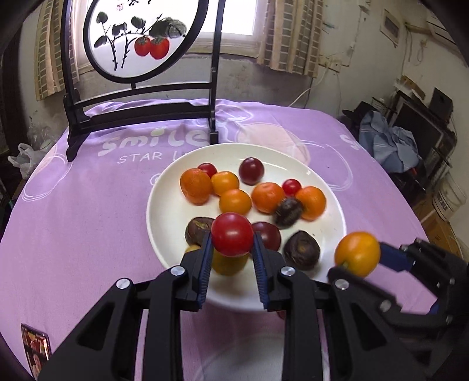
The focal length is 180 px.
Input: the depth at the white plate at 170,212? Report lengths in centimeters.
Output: Maybe 21.5 centimeters.
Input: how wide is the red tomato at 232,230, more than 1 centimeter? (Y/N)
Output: Y.
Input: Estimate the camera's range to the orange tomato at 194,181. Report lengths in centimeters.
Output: Close to 21.2 centimeters.
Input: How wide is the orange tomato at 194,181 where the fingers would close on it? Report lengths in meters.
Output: Something like 0.045 meters.
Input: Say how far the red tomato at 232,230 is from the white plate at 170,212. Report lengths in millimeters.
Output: Estimated: 132 millimeters.
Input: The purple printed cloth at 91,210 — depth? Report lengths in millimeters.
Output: It's about 206 millimeters away.
